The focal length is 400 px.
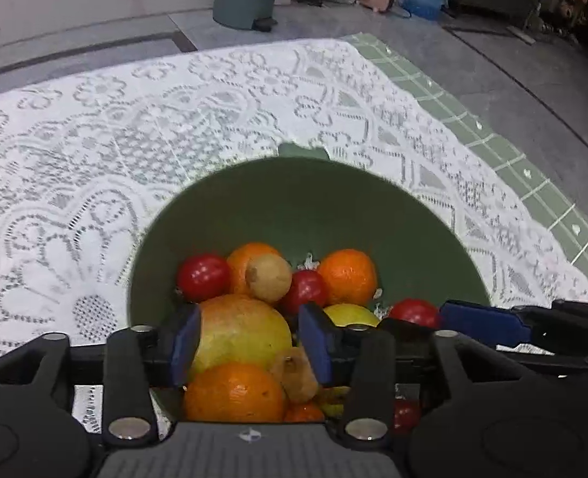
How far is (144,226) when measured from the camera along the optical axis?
297 mm

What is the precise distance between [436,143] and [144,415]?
0.464m

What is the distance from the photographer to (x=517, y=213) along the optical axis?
1.359ft

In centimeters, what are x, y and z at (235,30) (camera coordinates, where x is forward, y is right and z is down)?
(145.3, -21.9, -83.6)

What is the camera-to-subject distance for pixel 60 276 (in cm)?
25.0

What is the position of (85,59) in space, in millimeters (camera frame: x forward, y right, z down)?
(1145, -702, -612)

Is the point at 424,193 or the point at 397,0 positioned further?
the point at 397,0

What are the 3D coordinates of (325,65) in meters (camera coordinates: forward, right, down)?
(0.520, 0.047, -0.239)

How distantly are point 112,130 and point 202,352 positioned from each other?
0.266 metres

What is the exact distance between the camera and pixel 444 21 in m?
2.186

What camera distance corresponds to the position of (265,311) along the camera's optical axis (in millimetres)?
215

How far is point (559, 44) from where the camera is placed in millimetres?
3077

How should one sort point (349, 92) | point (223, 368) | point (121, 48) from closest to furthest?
point (223, 368) < point (349, 92) < point (121, 48)

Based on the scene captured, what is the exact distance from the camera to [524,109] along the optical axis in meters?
1.641

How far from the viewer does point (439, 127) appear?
1.589ft

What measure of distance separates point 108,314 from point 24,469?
0.719ft

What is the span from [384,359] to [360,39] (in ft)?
2.132

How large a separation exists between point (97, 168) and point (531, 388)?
34.8 cm

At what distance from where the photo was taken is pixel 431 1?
2029 millimetres

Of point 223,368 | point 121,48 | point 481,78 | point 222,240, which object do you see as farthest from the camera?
point 481,78

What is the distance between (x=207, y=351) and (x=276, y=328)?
0.040 metres

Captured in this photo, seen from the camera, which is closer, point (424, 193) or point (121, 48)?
point (424, 193)

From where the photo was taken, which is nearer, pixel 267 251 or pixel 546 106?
pixel 267 251
